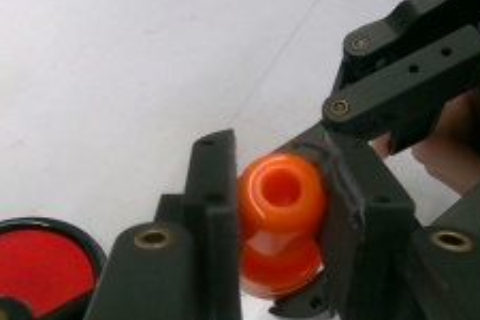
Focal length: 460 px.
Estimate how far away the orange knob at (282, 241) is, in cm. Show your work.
Real span ≈ 3.1 cm
Edge pixels: (282, 154), (282, 293)
Span in pixels = 293 - 154 = 139 px
Depth = focal length · real span / span in pixels = 460 · 3.1 / 139 = 10.3 cm
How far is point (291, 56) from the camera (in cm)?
32.5
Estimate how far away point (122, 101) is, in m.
0.268
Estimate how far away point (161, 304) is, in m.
0.060
